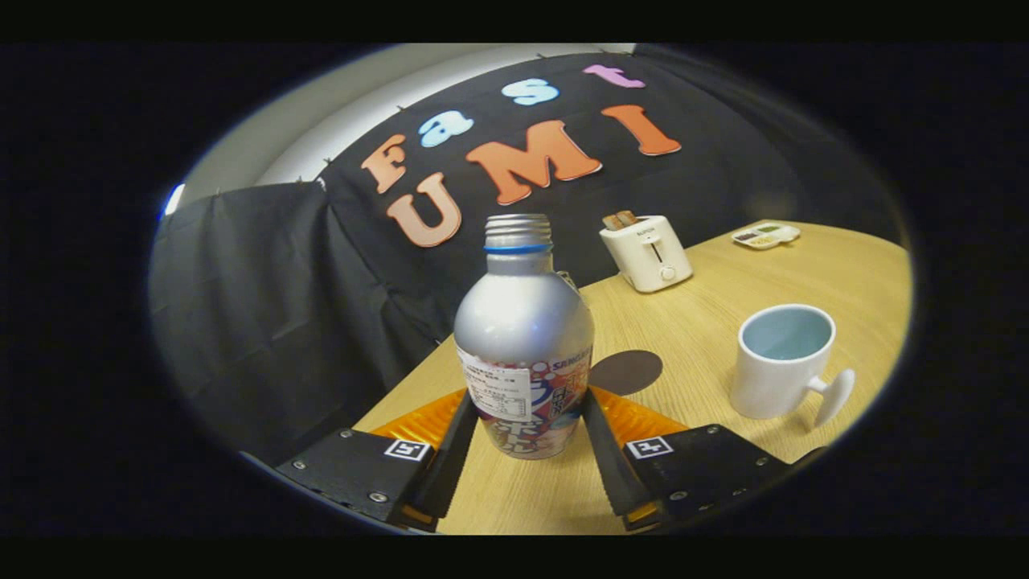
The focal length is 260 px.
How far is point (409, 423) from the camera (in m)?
0.097
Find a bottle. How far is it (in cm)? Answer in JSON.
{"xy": [523, 324], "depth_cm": 9.6}
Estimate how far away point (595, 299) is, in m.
0.551
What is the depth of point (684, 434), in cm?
7.0
